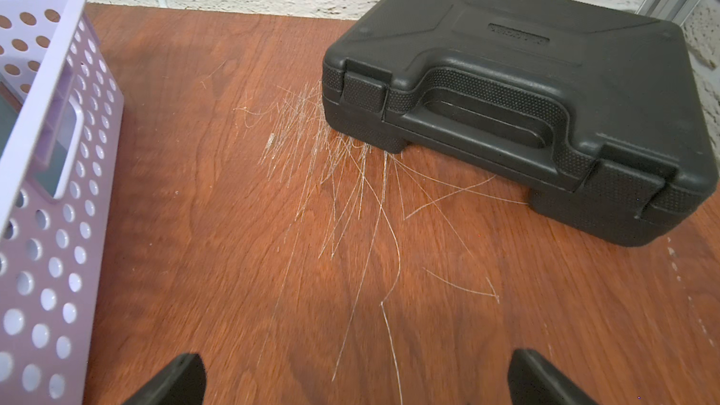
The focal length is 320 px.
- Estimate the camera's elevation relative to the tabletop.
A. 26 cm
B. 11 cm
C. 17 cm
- C.
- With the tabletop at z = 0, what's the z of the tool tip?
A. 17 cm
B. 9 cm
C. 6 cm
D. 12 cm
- C.
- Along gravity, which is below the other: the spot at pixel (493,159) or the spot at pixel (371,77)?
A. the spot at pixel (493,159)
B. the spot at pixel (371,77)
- A.
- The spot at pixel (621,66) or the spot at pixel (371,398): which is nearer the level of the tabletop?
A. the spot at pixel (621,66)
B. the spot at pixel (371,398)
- B.
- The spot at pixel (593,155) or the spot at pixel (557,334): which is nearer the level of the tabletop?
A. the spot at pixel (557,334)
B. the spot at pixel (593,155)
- A.
